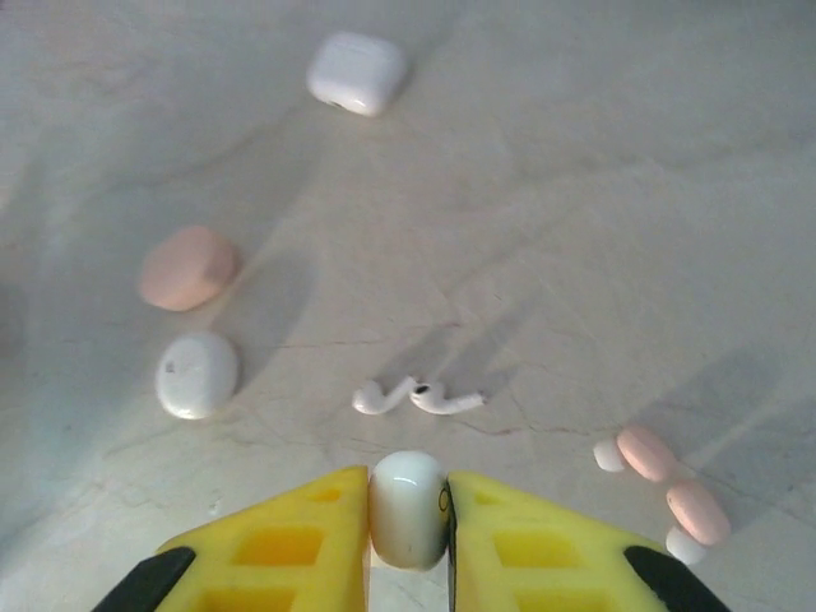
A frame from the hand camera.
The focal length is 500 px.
Q: For a person standing where the camera is and facing the same way, which hand, right or left, is nearer to the small white nub at <607, 455>?
A: right
Q: Sweeping a vertical line from the image's left edge toward its right, would it reach the small white nub at <607, 455> before the white earbud at <426, 395>?
A: no
